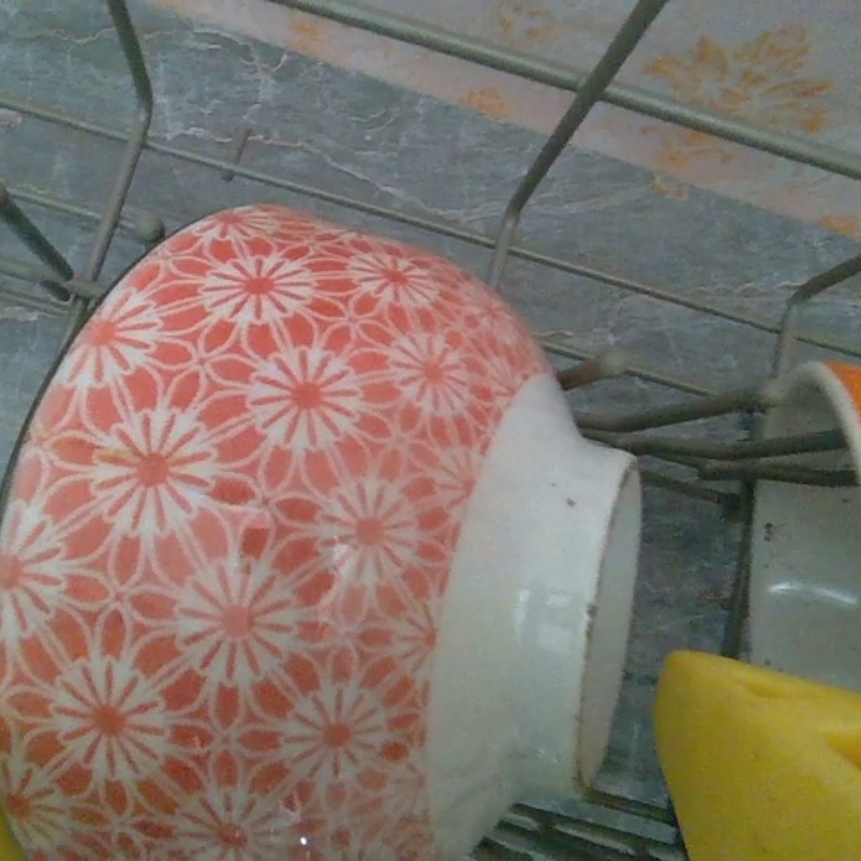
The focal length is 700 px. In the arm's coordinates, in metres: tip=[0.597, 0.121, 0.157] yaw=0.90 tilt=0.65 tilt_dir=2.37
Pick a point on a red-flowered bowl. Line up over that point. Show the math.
Red-flowered bowl: pixel (314, 542)
Where the gripper would land: (358, 688)
Gap right in the picture ≈ -0.006 m
Gap up in the picture ≈ 0.018 m
Picture right, in the arm's axes = (cos(yaw), sin(yaw)) = (cos(0.90), sin(0.90)) = (0.622, 0.783)
Picture up, in the arm's axes = (-sin(yaw), cos(yaw)) = (-0.783, 0.622)
Move = gap right × picture right + gap up × picture up = -0.006 × (0.622, 0.783) + 0.018 × (-0.783, 0.622) = (-0.018, 0.006) m
Goal = tip + move = (0.597, 0.121) + (-0.018, 0.006) = (0.579, 0.127) m
Distance to move = √((-0.018)² + 0.006²) = 0.019 m
Already lined up (within 0.02 m)? 0.019 < 0.02, so yes
